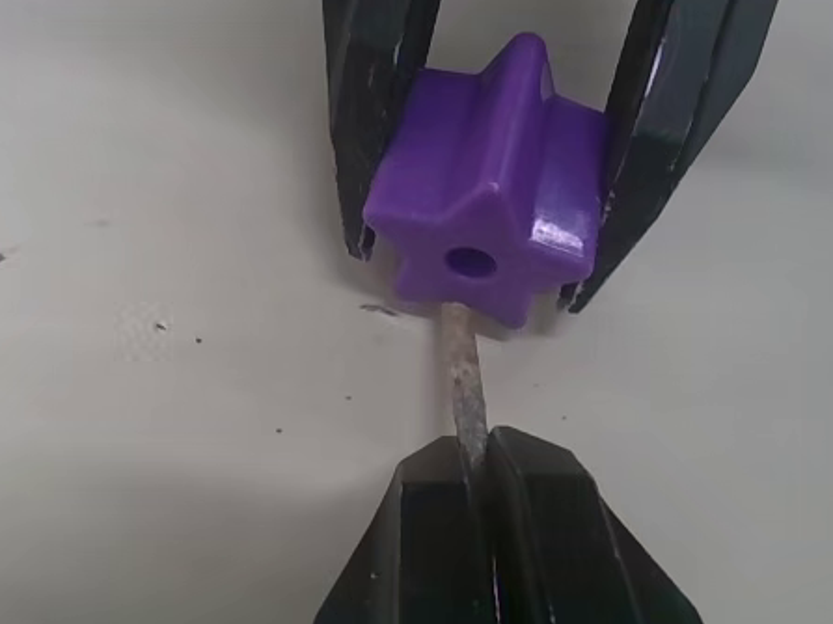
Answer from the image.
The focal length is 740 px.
- width (the purple star-edged block at (491, 185)): 30 millimeters
- the purple star-edged block at (491, 185) depth value: 91 millimeters
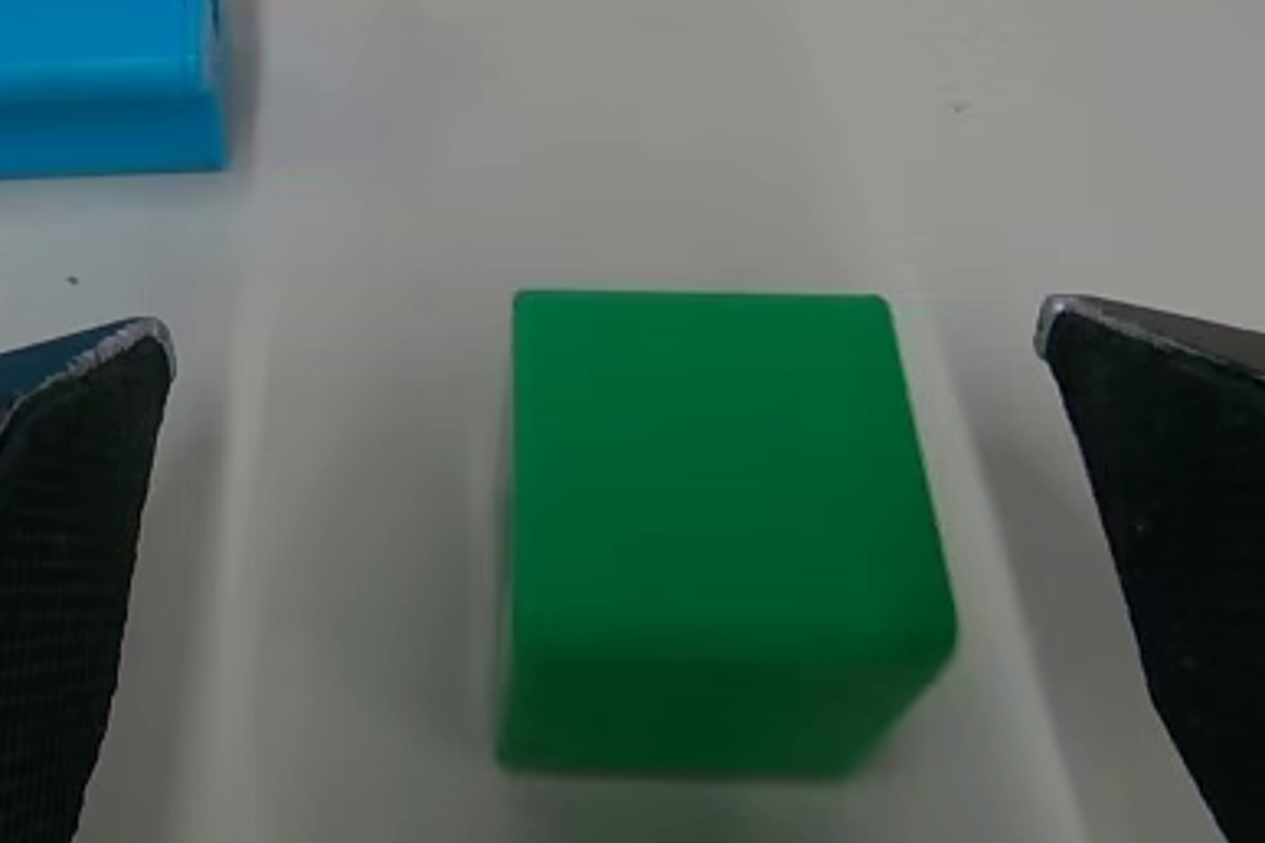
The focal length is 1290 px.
- width (the dark green block at (720, 527)): 29 millimeters
- the dark green block at (720, 527) depth value: 85 millimeters
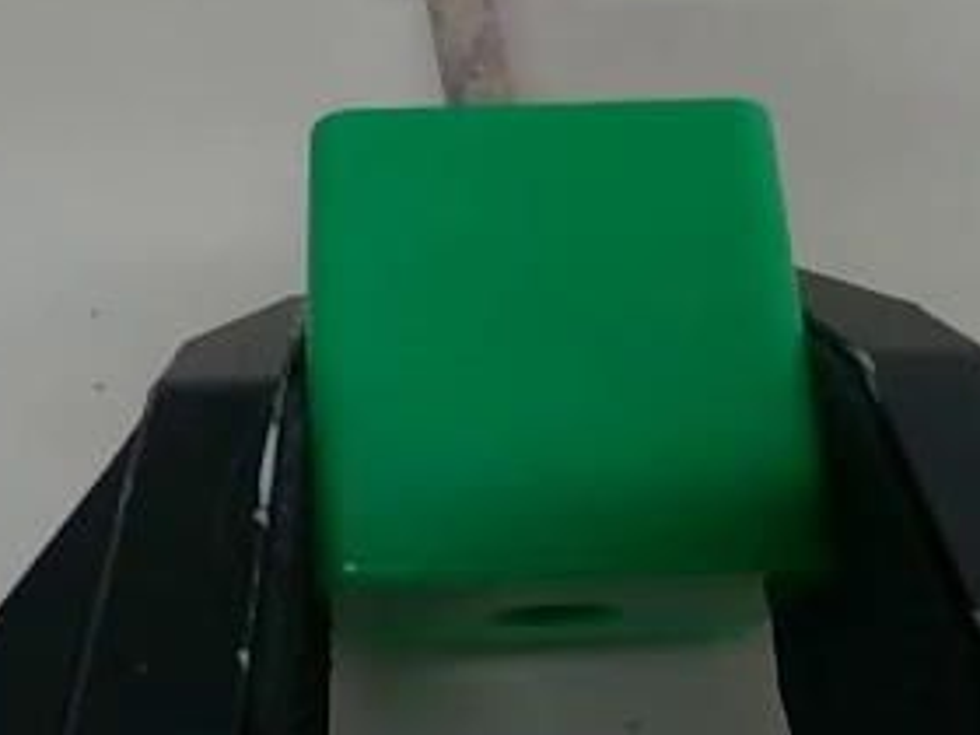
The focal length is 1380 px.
- the dark green block at (561, 358) depth value: 75 millimeters
